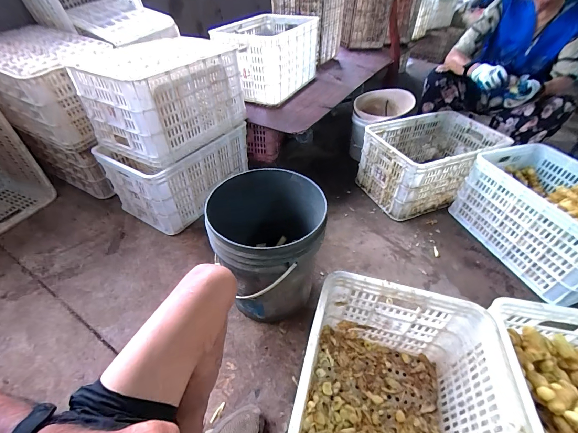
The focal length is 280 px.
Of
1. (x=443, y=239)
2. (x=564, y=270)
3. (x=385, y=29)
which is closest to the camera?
(x=564, y=270)

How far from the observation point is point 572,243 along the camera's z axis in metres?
0.845

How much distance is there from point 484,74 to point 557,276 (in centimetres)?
78.6

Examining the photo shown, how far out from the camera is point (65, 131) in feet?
3.409

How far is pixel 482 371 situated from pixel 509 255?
66.1 centimetres

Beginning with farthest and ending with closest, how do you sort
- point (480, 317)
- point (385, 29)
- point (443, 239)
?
1. point (385, 29)
2. point (443, 239)
3. point (480, 317)

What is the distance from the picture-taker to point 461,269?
104.7 cm

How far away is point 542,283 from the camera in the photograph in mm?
938

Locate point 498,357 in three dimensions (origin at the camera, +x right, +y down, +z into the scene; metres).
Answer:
(0.402, 0.271, 0.530)

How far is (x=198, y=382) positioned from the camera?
19.21 inches

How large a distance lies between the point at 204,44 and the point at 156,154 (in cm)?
60.4

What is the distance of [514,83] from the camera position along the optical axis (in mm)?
1037

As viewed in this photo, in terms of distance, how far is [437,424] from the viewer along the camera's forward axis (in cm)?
66.2

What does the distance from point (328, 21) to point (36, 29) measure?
151.6 centimetres

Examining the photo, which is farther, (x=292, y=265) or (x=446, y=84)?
(x=446, y=84)

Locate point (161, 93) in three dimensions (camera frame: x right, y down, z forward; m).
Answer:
(-0.399, -0.388, 0.865)

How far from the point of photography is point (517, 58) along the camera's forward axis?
1255 mm

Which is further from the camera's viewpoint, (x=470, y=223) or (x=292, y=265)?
(x=470, y=223)

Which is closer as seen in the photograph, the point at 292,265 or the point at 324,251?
the point at 292,265

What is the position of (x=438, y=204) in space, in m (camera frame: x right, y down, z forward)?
(0.685, -0.054, 1.261)

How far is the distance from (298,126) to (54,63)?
35.38 inches

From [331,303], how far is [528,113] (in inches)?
49.59

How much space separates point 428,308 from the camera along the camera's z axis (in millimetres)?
632
